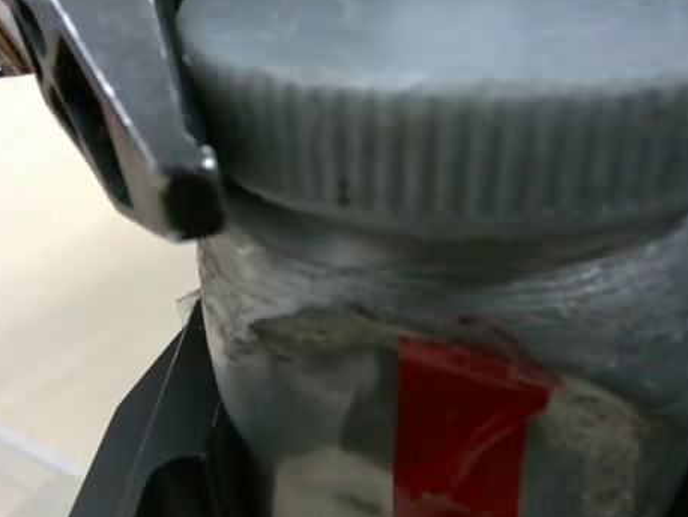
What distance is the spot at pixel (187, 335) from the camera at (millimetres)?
approx. 72 mm
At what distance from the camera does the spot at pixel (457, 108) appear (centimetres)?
approx. 4.3 cm
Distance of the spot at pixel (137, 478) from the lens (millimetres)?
approx. 57 mm
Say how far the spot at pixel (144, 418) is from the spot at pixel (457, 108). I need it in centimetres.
approx. 4.5 cm
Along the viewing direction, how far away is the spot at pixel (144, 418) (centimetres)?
approx. 6.3 cm
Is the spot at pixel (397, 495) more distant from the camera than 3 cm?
yes
